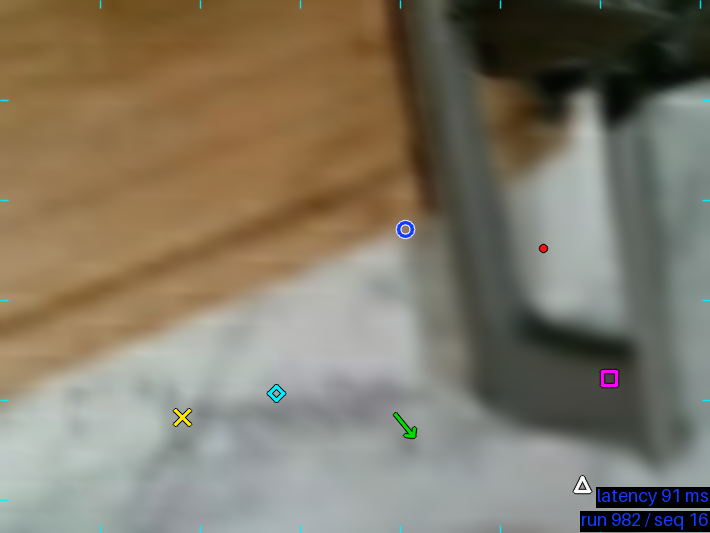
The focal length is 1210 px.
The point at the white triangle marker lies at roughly 41 cm from the camera.
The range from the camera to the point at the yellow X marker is 34 cm.
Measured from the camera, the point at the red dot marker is 40 cm away.
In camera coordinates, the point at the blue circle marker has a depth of 37 cm.
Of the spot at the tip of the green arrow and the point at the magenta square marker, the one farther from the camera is the spot at the tip of the green arrow.
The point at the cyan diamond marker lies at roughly 35 cm from the camera.
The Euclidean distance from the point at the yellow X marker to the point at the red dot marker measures 14 cm.
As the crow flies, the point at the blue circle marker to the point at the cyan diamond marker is 7 cm.
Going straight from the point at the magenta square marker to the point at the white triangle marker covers 10 cm.
